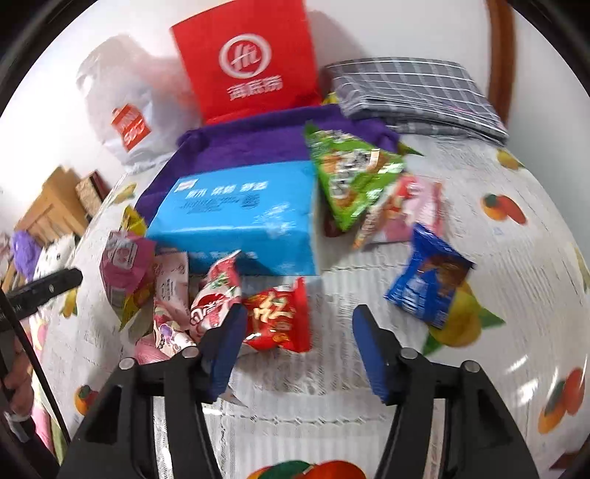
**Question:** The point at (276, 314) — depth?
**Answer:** I'd estimate 13.9 centimetres.

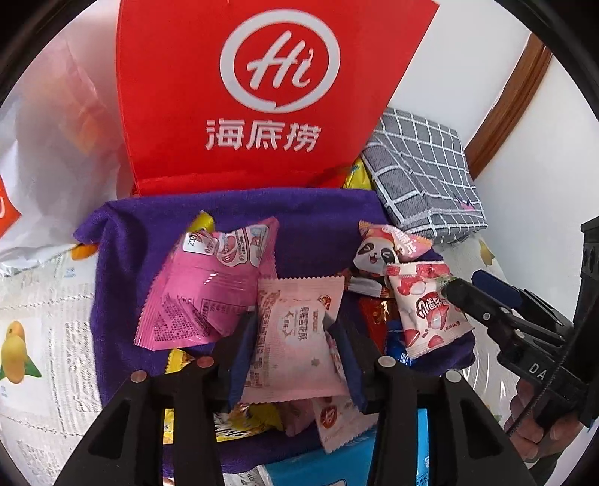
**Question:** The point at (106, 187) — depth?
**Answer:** I'd estimate 14.8 centimetres.

